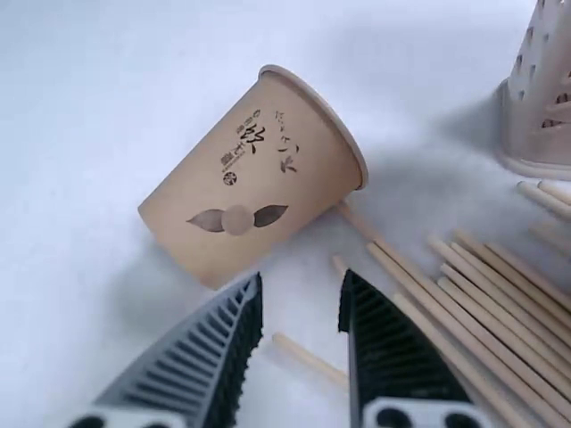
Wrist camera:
The spot at pixel (x=527, y=355) has a depth from the camera of 15 centimeters.
The spot at pixel (x=395, y=124) has a depth from the camera of 21 centimeters.
The stray chopstick near (x=308, y=358) has a depth from the camera of 16 centimeters.
The spot at pixel (x=558, y=124) has a depth from the camera of 16 centimeters.
The spot at pixel (x=361, y=80) has a depth from the camera of 22 centimeters.
